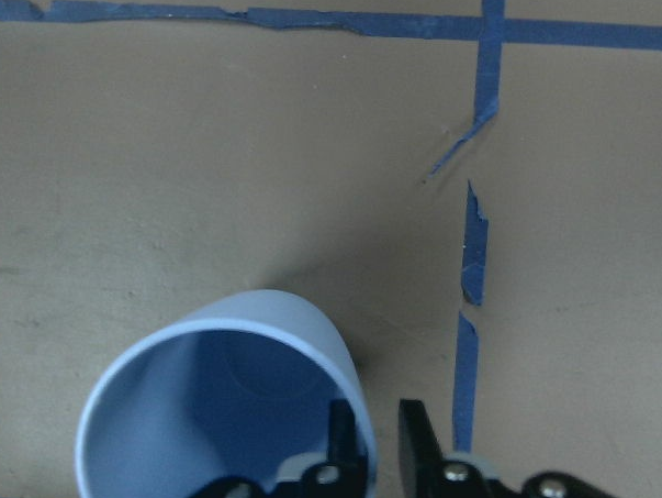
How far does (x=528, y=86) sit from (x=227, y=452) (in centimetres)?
19.5

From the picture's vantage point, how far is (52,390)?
24.7 cm

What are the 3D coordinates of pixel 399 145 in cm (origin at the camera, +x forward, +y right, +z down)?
(22.2, 3.0, -4.5)

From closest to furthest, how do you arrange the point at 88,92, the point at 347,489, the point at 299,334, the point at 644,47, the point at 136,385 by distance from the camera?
the point at 347,489 < the point at 299,334 < the point at 136,385 < the point at 644,47 < the point at 88,92

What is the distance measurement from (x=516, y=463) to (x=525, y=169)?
134mm

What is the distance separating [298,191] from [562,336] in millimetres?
135

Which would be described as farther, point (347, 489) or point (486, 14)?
point (486, 14)

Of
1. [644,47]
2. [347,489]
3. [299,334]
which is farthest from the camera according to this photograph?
[644,47]

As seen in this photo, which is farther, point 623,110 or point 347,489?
point 623,110

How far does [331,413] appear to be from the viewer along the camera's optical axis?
14.8 centimetres

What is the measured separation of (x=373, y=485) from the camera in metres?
0.135

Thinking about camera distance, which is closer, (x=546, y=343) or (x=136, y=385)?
(x=136, y=385)

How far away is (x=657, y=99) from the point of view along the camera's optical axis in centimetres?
21.2

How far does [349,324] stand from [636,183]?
0.140m

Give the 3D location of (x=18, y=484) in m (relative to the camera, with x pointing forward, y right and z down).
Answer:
(0.253, -0.154, 0.116)

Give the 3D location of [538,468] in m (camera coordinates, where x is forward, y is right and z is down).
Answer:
(0.232, 0.096, 0.101)

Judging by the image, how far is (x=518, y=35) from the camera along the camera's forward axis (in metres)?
0.214

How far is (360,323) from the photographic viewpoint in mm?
232

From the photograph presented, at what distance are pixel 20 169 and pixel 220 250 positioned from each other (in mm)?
100

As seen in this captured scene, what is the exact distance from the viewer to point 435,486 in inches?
4.38

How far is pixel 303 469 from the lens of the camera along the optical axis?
11.5 cm

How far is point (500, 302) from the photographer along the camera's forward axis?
0.226 meters
